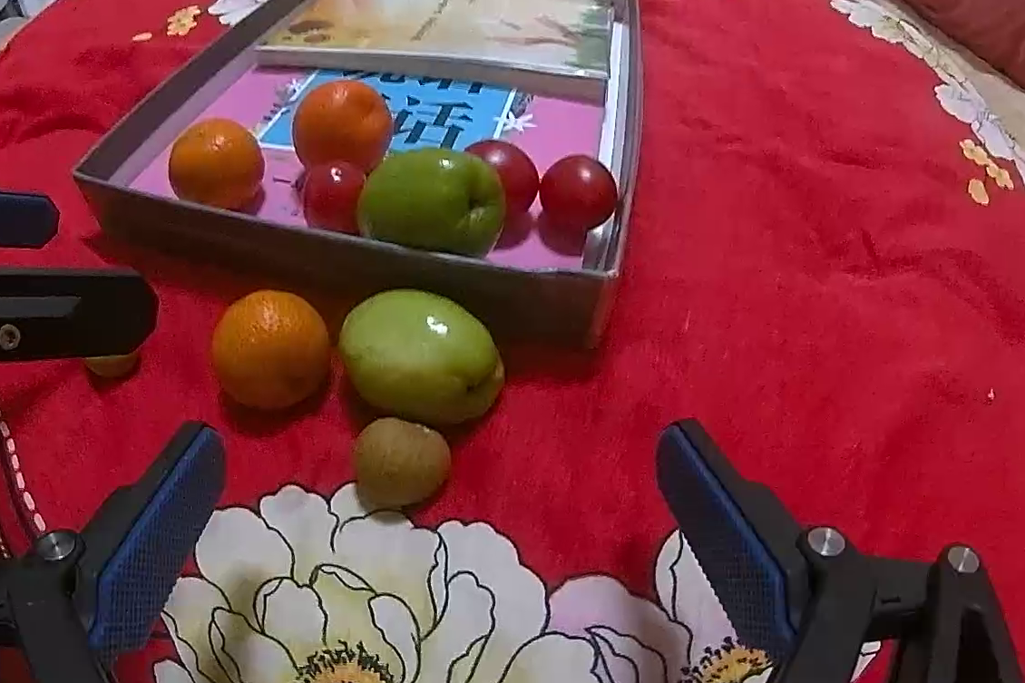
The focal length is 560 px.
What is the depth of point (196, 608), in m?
0.13
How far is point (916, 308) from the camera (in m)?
0.17
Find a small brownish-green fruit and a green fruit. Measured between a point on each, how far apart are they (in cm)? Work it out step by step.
Small brownish-green fruit: pixel (403, 463), depth ≈ 14.4 cm
Green fruit: pixel (417, 356), depth ≈ 15.3 cm
Gap across the image ≈ 2.8 cm
Depth gap = 15.3 − 14.4 = 0.9 cm
Distance = √(gap across the image² + depth gap²) = √(2.8² + 0.9²) = 2.9 cm
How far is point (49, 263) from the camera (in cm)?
20.8
